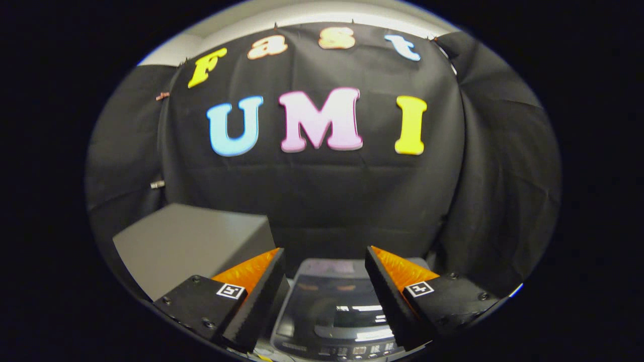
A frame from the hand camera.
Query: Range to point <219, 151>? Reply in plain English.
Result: Point <219, 151> appears at a camera distance of 728 millimetres.
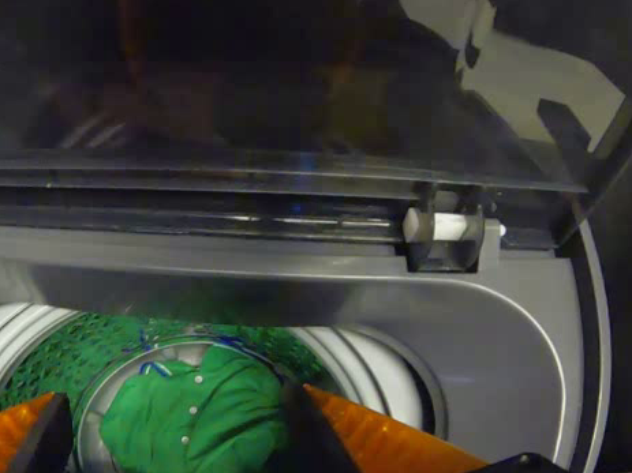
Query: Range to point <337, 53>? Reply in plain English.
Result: Point <337, 53> appears at a camera distance of 135 millimetres.
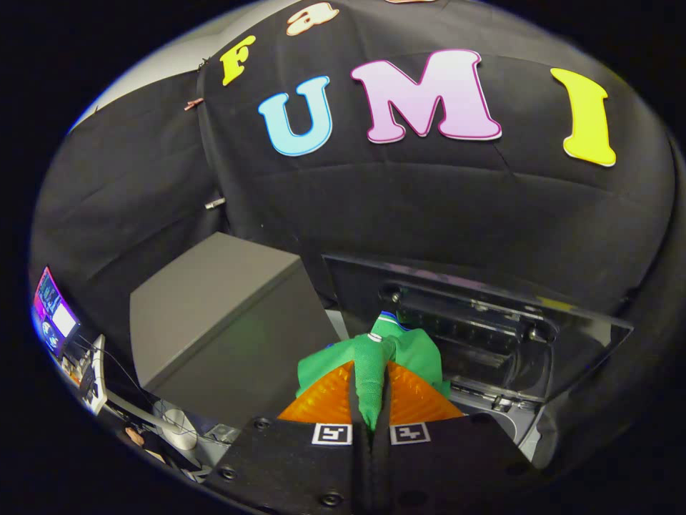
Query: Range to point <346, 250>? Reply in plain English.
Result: Point <346, 250> appears at a camera distance of 1016 millimetres.
